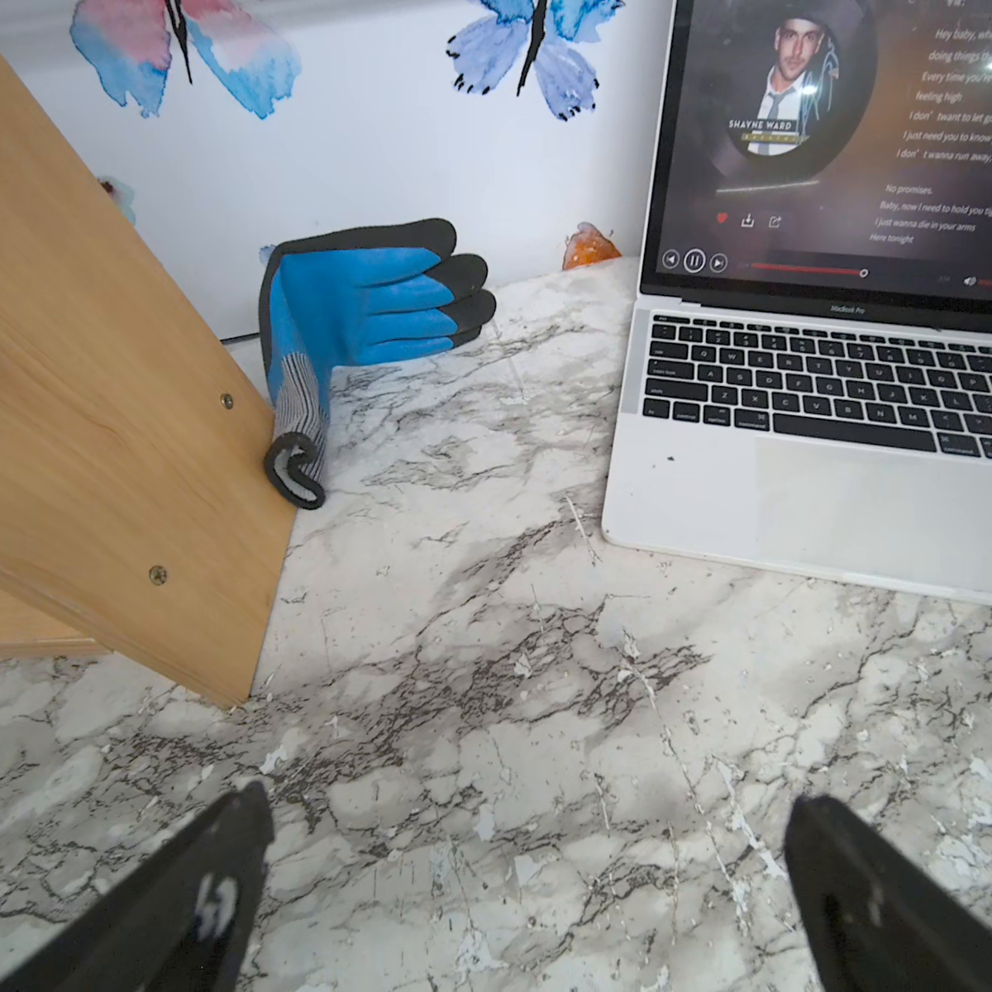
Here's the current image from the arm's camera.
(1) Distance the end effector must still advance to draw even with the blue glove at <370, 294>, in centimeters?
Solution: 31.9 centimeters
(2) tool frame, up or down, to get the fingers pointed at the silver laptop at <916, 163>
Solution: Up
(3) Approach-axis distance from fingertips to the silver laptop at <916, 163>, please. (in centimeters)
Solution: 33.3 centimeters
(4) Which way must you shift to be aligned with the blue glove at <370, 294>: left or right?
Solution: Left
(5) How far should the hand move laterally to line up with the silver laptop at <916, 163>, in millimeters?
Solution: Right: 242 millimeters
